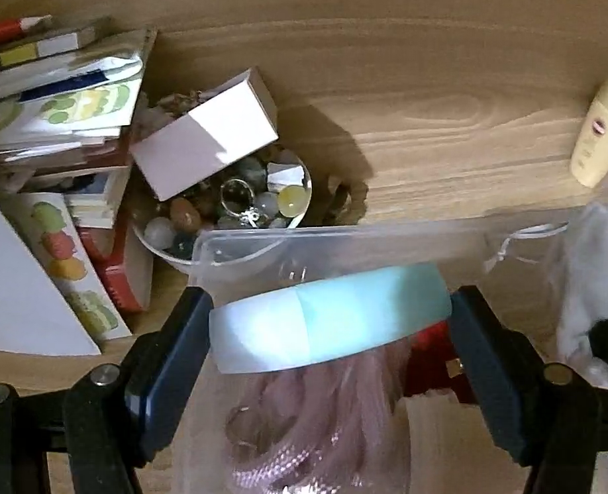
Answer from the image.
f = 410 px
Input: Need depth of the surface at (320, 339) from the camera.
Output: 11.0 cm
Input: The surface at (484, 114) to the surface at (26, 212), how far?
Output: 31.3 cm
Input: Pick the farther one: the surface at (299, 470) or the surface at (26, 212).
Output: the surface at (26, 212)
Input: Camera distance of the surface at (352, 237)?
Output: 18.5 cm
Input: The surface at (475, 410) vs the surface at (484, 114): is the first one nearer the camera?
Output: yes
